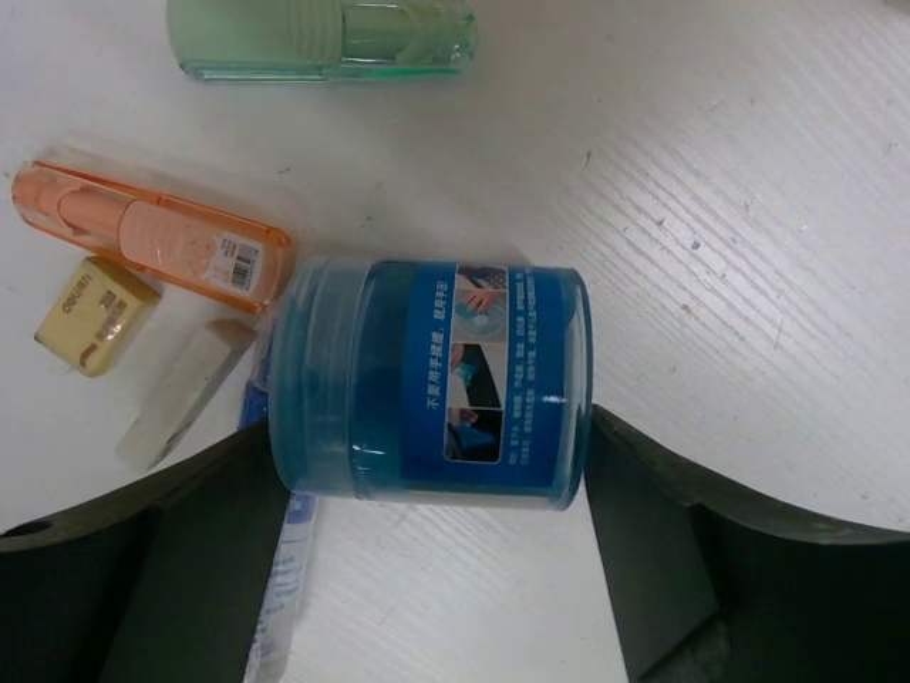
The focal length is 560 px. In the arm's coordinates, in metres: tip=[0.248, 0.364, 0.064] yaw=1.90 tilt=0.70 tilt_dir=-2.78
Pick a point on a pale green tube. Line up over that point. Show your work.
Pale green tube: pixel (222, 39)
Where the gripper would land: (438, 418)
Gap right in the image ~ -0.059 m
Gap up in the image ~ 0.103 m
Image right, in the arm's axes = (cos(yaw), sin(yaw)) = (cos(1.90), sin(1.90)) = (-0.323, 0.946)
Image up, in the arm's axes = (-sin(yaw), cos(yaw)) = (-0.946, -0.323)
Move = gap right * image right + gap up * image up = -0.059 * (-0.323, 0.946) + 0.103 * (-0.946, -0.323) = (-0.078, -0.089) m
Target = tip + move = (0.248, 0.364) + (-0.078, -0.089) = (0.170, 0.275) m
Distance to move = sqrt((-0.078)**2 + (-0.089)**2) = 0.118 m
Lined up before moving (within 0.02 m)? 0.118 >= 0.02, so no
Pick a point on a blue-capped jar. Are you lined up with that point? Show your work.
Blue-capped jar: pixel (431, 383)
Where the gripper would land: (438, 418)
Gap right in the image ~ 0.000 m
Gap up in the image ~ 0.016 m
Image right, in the arm's axes = (cos(yaw), sin(yaw)) = (cos(1.90), sin(1.90)) = (-0.323, 0.946)
Image up, in the arm's axes = (-sin(yaw), cos(yaw)) = (-0.946, -0.323)
Move = gap right * image right + gap up * image up = 0.000 * (-0.323, 0.946) + 0.016 * (-0.946, -0.323) = (-0.015, -0.005) m
Target = tip + move = (0.248, 0.364) + (-0.015, -0.005) = (0.233, 0.359) m
Distance to move = sqrt((-0.015)**2 + (-0.005)**2) = 0.016 m
Lined up (within 0.02 m)? 0.016 < 0.02, so yes
